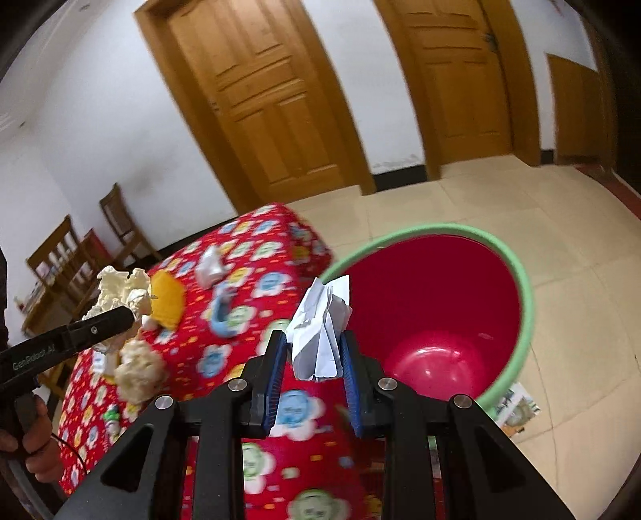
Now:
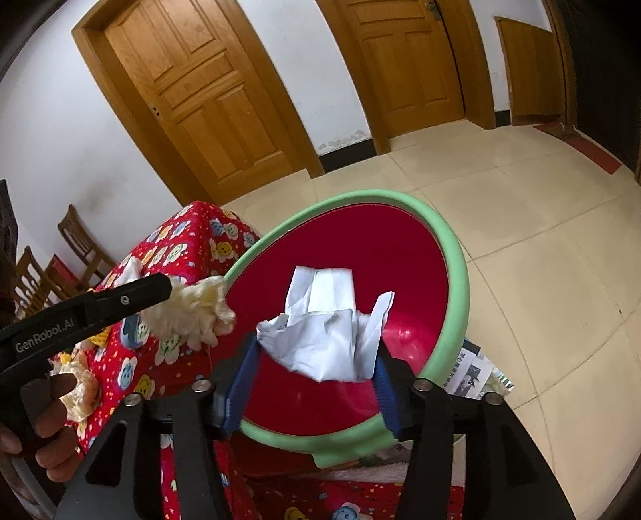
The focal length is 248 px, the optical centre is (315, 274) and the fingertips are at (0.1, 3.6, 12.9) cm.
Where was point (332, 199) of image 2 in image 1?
[420, 227]
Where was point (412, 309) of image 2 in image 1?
[466, 333]
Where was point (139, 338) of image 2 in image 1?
[230, 327]
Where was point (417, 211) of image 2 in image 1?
[498, 247]
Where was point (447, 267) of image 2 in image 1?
[521, 303]
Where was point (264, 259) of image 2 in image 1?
[354, 271]
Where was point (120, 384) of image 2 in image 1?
[202, 370]
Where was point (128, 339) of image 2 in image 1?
[224, 326]
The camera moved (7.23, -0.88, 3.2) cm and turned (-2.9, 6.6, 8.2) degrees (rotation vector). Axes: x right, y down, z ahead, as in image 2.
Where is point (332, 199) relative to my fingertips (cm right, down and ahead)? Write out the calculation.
Same point in image 1: (420, 227)
Lens distortion: too large to triangulate
Estimated depth ~ 26.2 cm
Right of the camera ~ 1.9 cm
Down from the camera ~ -8.2 cm
From the fingertips = (right, down, depth) - fingertips = (1.9, -8.2, 26.2) - (0.1, 3.6, 12.9) = (1.8, -11.8, 13.3) cm
If I closed now, would that point be between the fingertips? no
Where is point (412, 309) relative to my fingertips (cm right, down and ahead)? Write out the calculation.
Same point in image 1: (466, 333)
Lens distortion: too large to triangulate
Estimated depth ~ 34.6 cm
Right of the camera ~ 14.5 cm
Down from the camera ~ 5.3 cm
From the fingertips = (right, down, depth) - fingertips = (14.5, 5.3, 34.6) - (0.1, 3.6, 12.9) = (14.4, 1.7, 21.7) cm
If I closed now, would that point be between the fingertips? no
